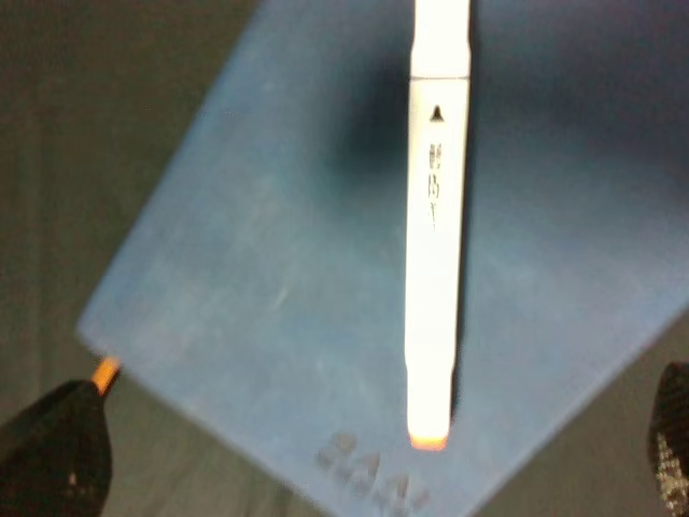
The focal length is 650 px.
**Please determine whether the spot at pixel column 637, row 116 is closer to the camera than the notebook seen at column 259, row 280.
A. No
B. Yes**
B

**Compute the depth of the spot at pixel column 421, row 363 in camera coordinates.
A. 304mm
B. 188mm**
B

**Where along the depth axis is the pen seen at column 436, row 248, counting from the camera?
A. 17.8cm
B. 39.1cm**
A

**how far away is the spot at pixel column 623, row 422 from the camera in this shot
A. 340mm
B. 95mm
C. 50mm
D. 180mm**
D

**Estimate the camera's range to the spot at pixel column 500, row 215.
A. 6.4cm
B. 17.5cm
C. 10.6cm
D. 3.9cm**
B

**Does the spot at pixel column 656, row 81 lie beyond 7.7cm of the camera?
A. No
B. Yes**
B

